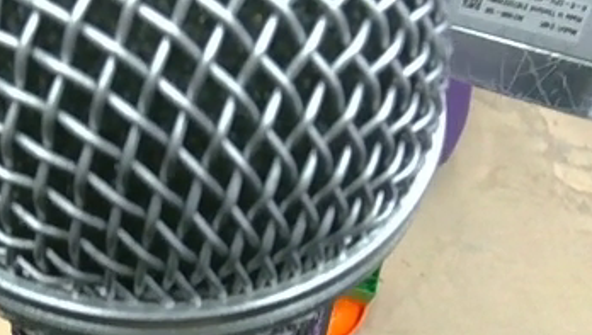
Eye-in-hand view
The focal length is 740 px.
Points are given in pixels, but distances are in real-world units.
Question: What distance separates the spot at (543, 272) from the spot at (102, 276)?
Answer: 610 mm

Question: Which lies at a shorter distance from the camera: the spot at (543, 272) or the spot at (296, 232)?
Answer: the spot at (296, 232)

Question: Distance from camera: which is greater, the spot at (524, 291) or the spot at (298, 106)?
Answer: the spot at (524, 291)

